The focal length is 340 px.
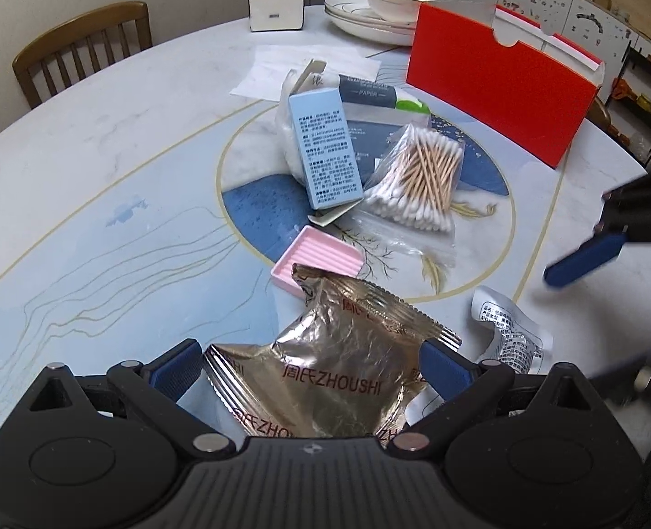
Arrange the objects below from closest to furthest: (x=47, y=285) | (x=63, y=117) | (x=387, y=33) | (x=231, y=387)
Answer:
(x=231, y=387)
(x=47, y=285)
(x=63, y=117)
(x=387, y=33)

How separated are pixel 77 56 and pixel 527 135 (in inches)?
46.17

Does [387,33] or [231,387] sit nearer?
[231,387]

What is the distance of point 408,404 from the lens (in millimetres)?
152

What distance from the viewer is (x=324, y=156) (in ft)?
0.628

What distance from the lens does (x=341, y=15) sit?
0.399m

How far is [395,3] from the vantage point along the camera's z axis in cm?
38.0

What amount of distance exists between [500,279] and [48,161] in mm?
428

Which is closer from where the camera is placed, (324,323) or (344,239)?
(324,323)

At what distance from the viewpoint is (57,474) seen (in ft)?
0.122

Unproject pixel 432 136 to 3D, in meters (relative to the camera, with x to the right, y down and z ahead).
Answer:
(0.078, -0.092, 0.225)

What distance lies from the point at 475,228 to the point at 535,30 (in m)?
0.453

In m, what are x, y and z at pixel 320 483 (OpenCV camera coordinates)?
(0.000, 0.037, 0.049)

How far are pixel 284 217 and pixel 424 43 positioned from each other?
0.886 ft

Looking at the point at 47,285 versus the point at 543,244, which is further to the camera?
the point at 543,244

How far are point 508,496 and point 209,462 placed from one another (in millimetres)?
52

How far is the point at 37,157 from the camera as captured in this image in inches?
10.31

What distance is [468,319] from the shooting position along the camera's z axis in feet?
0.640

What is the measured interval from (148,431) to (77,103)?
0.462 m

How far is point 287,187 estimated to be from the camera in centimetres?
24.6

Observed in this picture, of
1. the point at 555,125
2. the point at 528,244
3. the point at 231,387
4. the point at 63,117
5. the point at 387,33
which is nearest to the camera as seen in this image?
the point at 231,387

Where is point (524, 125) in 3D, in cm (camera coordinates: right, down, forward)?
(21.2, -14.5, 29.5)

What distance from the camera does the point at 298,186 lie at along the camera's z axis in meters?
0.247
